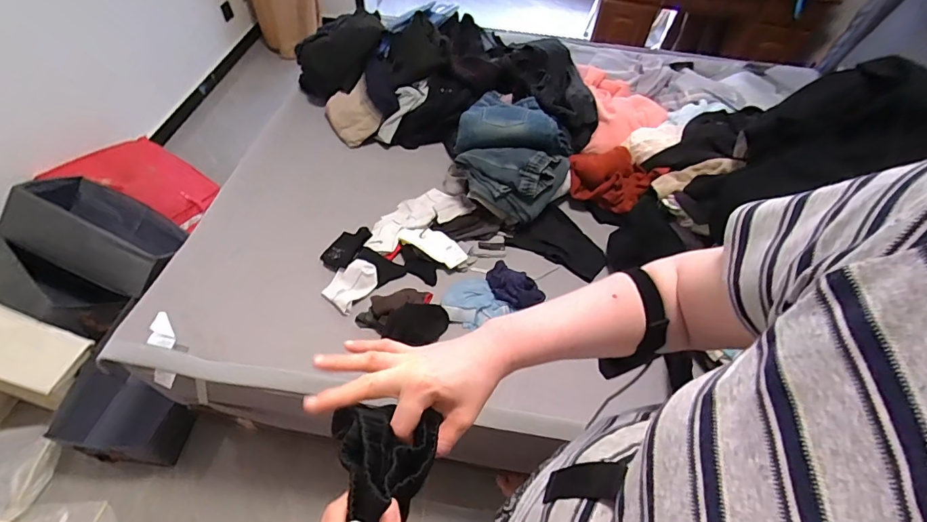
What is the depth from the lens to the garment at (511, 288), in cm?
115.7
